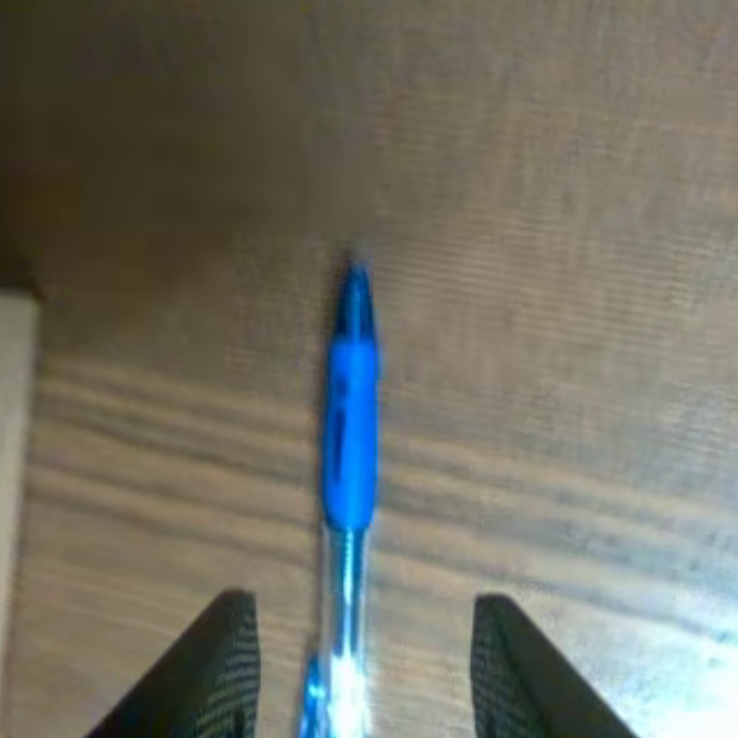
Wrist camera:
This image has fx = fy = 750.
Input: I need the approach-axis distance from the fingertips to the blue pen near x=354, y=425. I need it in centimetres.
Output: 6.7
